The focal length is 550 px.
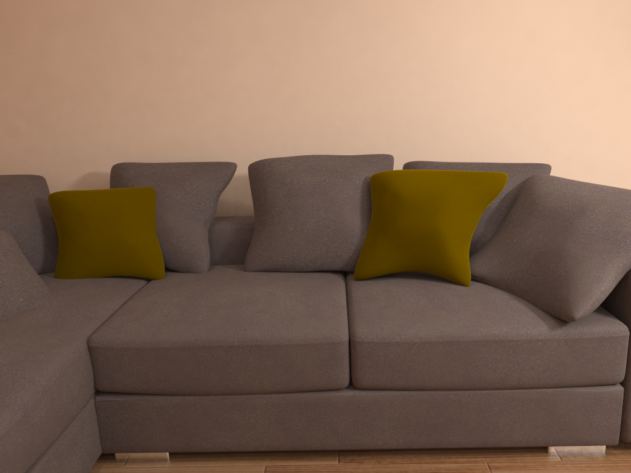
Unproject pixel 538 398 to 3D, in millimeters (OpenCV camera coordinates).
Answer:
(838, 608, 2055)

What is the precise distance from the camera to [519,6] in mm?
3074

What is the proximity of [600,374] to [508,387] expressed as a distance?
336 mm

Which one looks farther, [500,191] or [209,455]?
[500,191]

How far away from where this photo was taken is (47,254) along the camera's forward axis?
9.46 ft

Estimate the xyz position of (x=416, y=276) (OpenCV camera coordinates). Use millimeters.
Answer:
(473, 185, 2550)

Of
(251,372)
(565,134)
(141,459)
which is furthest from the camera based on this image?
(565,134)

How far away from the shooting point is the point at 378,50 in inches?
124

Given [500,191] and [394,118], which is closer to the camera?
[500,191]

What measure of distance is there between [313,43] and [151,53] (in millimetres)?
952

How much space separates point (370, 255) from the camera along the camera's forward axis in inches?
100

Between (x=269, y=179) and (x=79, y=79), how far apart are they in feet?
4.62

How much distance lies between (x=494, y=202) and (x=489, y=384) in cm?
93

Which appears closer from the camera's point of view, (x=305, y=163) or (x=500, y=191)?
(x=500, y=191)

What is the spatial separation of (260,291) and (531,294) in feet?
3.68

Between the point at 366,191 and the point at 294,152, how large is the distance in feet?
2.43

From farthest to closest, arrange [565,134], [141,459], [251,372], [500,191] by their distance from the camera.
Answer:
[565,134] → [500,191] → [141,459] → [251,372]

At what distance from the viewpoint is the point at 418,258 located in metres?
2.44

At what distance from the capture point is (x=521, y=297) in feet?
7.27

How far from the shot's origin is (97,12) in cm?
315

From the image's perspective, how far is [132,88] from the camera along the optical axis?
10.7 feet

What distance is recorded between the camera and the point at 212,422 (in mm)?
2123

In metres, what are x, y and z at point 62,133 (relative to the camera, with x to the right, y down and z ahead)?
(-1.54, -0.62, 3.33)
